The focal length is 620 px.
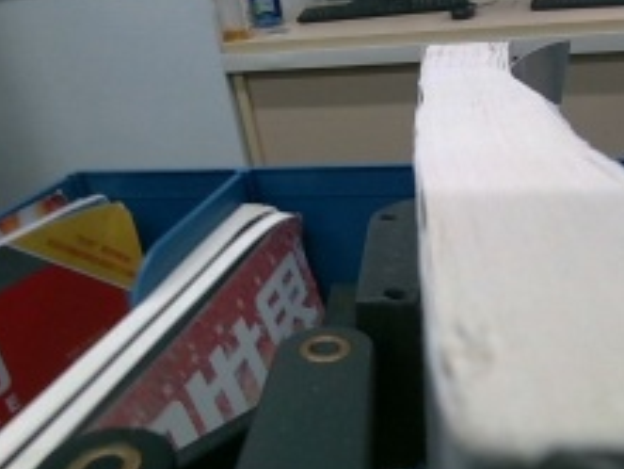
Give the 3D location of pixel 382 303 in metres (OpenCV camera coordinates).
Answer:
(0.010, 0.010, 0.087)

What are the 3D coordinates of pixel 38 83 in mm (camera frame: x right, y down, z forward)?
(-644, -365, 1595)

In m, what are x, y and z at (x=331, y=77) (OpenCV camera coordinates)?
(0.047, -0.351, 1.376)

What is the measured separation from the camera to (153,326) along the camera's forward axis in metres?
0.187

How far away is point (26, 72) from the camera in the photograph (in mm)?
1590

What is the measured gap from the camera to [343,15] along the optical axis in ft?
4.917

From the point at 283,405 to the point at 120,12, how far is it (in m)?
1.524

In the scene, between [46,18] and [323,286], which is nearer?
[323,286]

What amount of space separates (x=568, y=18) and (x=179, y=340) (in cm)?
125.7

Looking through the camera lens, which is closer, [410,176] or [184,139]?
[410,176]

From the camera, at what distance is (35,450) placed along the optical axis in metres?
0.149

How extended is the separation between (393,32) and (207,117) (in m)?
0.488

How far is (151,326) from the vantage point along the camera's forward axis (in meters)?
0.188

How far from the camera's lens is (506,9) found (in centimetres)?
136.1

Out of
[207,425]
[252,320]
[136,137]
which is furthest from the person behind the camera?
[136,137]

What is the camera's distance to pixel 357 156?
1457 millimetres

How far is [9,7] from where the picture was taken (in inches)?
59.84

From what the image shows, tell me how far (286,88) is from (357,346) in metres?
1.394

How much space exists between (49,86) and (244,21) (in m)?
0.510

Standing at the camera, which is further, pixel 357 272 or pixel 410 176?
pixel 357 272

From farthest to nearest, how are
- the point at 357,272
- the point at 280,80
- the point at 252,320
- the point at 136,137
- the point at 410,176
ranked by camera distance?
1. the point at 136,137
2. the point at 280,80
3. the point at 357,272
4. the point at 410,176
5. the point at 252,320

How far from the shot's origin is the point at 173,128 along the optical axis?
5.078 ft

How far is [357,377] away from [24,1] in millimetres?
1661
